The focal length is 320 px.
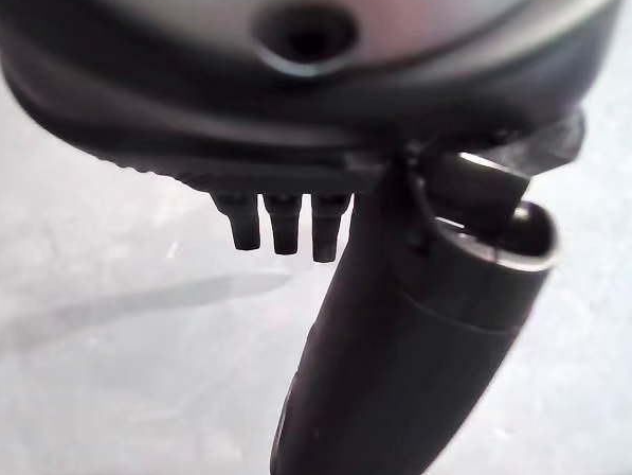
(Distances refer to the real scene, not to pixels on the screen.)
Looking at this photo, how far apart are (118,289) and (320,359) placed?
32.3 centimetres

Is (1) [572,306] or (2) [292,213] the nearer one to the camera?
(2) [292,213]

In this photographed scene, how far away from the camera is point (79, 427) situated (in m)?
0.353

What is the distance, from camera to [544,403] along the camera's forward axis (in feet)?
0.633

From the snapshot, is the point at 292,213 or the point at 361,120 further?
the point at 292,213

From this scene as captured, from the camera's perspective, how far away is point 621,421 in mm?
178

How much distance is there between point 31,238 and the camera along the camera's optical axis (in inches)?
14.72

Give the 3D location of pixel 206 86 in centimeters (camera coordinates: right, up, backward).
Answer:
(-1.7, 2.3, -5.1)

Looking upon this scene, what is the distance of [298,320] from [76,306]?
26.6 cm

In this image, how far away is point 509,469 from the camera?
7.88 inches

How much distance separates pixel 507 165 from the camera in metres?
0.051

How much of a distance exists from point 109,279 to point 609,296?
0.413 metres

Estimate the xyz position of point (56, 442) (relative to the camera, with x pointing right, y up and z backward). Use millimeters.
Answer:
(-313, -247, -370)

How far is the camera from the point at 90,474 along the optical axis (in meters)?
0.350

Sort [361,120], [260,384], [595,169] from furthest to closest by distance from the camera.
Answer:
[260,384] > [595,169] > [361,120]

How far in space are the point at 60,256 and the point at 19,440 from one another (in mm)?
270

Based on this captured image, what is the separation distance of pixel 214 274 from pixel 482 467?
250mm

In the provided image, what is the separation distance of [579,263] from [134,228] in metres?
0.360

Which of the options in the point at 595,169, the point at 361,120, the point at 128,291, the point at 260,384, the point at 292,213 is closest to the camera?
the point at 361,120

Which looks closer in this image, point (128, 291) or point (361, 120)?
point (361, 120)

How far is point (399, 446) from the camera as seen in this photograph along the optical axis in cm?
7.0

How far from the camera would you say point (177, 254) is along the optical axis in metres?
0.297

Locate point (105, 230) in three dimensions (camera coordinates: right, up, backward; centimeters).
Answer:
(-21.6, 0.6, -32.9)
